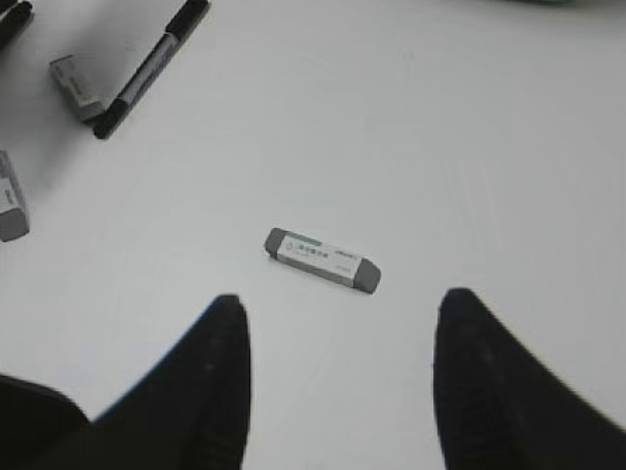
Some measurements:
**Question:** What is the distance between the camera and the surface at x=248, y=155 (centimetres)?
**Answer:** 40.4 cm

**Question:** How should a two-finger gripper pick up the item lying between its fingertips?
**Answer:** Turn the gripper so its fingers close across the item's narrow width, near the middle, and then lift gently.

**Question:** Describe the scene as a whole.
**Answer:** A robot gripper's dark fingers reach in from the bottom over a plain white surface. A small block with a white printed sleeve and grey ends lies near the middle, with similar blocks and a black-capped pen towards the upper left. Other dark objects are only partly visible at the edges.

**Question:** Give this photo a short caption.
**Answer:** Stationery on a white tabletop

